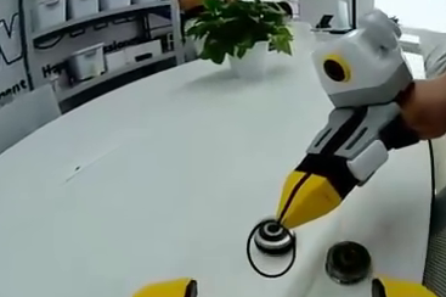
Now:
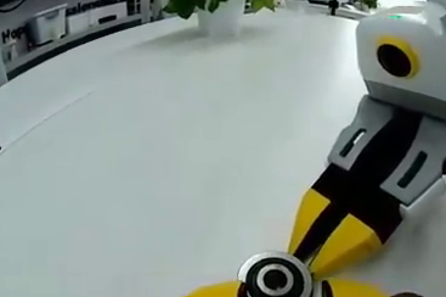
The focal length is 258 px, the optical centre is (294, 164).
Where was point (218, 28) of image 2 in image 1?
[247, 70]
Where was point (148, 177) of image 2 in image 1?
[204, 183]
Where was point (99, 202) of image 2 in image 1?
[171, 198]
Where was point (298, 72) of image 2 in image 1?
[310, 107]
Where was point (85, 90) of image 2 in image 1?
[144, 126]
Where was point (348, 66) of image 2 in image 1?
hidden
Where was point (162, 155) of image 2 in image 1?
[211, 170]
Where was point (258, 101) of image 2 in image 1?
[277, 133]
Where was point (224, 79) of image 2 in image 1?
[253, 117]
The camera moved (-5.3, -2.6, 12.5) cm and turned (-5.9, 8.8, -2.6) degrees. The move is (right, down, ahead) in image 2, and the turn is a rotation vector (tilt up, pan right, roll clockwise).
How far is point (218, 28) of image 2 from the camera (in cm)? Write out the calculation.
Match in image 1: (247, 70)
Lens distortion: too large to triangulate
Depth ≈ 64.8 cm
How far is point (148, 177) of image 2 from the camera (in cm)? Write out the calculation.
Match in image 1: (204, 183)
Lens distortion: too large to triangulate
Depth ≈ 20.2 cm
